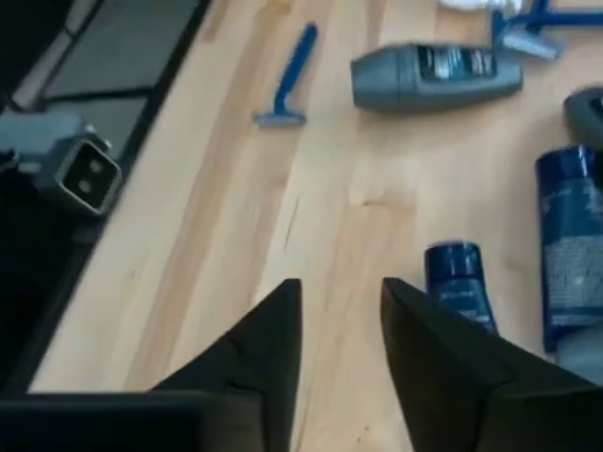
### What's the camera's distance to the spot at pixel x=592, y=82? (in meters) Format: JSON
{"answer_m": 0.278}

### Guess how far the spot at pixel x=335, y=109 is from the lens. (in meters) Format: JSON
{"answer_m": 0.333}

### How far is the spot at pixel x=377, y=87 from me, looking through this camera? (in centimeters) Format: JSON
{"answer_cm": 28.6}

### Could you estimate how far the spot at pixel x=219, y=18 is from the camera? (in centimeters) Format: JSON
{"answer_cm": 44.7}

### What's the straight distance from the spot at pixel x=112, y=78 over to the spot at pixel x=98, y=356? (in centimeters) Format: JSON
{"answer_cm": 205.7}

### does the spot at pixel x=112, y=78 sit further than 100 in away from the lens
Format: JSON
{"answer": false}

